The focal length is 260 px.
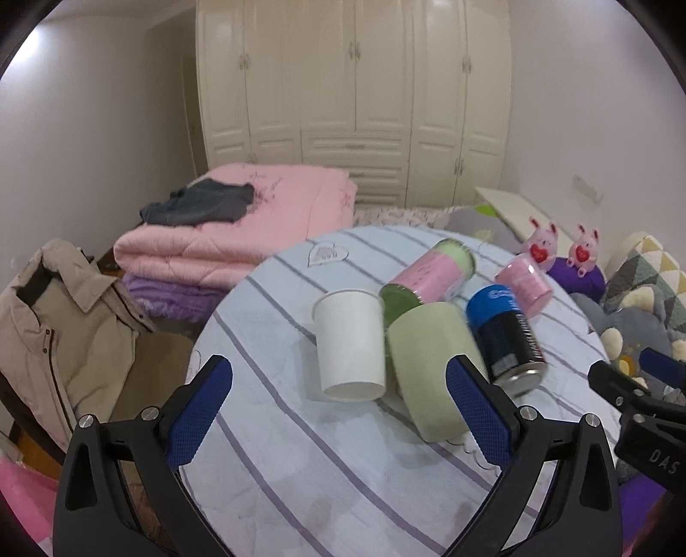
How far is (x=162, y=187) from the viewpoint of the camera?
242.1 cm

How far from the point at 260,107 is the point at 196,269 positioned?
4.661ft

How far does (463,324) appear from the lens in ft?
0.674

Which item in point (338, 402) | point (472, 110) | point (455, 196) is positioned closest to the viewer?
point (338, 402)

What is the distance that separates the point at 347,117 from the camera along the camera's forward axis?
5.214 ft

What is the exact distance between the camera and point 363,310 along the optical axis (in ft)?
0.754

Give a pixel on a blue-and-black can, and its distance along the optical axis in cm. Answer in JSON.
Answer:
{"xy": [504, 334], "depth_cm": 20.5}

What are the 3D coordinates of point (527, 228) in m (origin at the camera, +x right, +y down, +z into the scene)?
(0.955, -0.268, 1.057)

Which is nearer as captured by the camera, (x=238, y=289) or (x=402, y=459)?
(x=402, y=459)

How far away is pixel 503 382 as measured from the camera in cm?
18.3

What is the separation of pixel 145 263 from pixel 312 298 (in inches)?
34.65

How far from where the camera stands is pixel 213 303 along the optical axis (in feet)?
2.899

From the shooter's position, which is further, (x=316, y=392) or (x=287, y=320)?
(x=287, y=320)

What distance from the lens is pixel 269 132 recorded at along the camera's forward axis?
167.5 cm

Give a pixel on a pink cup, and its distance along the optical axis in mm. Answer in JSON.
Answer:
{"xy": [525, 287], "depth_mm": 273}

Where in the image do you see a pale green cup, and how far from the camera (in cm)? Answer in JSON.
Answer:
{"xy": [425, 360], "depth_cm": 18.9}

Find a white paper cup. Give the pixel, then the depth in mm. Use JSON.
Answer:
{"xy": [350, 341], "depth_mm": 210}

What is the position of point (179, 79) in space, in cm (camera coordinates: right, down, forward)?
(-195.9, -250.2, 210.3)

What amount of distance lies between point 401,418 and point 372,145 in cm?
186.8

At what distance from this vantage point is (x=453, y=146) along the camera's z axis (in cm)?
163.5

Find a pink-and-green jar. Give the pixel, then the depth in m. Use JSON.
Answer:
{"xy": [429, 274], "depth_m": 0.265}

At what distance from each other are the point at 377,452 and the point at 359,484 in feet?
0.104
